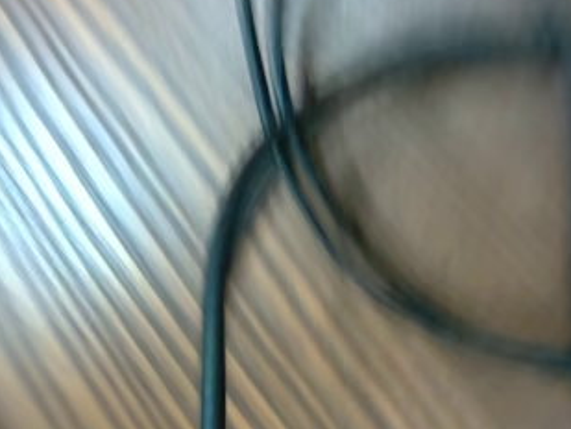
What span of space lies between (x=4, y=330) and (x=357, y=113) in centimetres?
13.5

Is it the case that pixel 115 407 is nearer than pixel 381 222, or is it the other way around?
pixel 381 222

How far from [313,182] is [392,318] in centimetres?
4.0

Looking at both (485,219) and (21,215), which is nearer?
(485,219)

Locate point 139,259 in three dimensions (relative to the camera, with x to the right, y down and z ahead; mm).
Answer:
(-43, 13, 174)

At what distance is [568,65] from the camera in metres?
0.139

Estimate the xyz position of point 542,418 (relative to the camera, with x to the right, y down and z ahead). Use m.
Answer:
(0.059, 0.048, 0.143)

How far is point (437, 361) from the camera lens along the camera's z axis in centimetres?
14.9

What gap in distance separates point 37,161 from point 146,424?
8.9 cm

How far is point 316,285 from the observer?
0.158m

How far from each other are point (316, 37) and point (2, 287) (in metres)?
0.128

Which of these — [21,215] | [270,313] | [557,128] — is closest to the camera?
[557,128]

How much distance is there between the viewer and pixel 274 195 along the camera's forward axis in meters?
0.161

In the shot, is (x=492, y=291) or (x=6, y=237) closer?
(x=492, y=291)

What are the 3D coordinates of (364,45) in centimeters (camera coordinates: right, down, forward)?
(1.9, -4.1, 15.2)

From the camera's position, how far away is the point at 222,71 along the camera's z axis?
16.4 cm

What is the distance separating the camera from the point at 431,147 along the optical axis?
0.148 metres

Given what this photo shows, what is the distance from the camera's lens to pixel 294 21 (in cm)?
15.7

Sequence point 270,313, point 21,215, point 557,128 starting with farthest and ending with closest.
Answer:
1. point 21,215
2. point 270,313
3. point 557,128

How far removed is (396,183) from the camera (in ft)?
0.495

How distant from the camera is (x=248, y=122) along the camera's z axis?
162 millimetres

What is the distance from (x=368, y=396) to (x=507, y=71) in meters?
0.084
